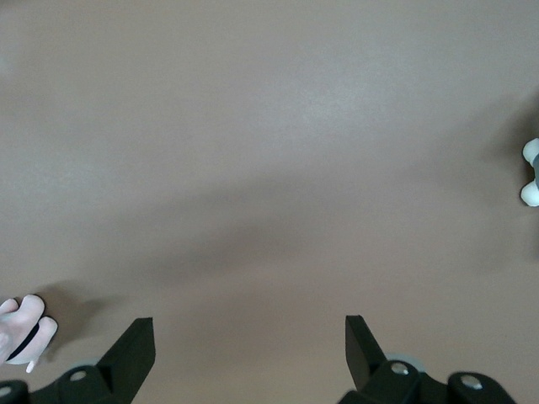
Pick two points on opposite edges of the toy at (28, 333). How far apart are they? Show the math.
Physical size ≈ 15.2 cm
Opposite edges: (28, 295), (28, 372)
Size in pixels = 372 - 295 = 77 px
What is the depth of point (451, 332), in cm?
60.1
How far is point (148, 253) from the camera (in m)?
0.597
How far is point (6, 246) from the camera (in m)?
0.604
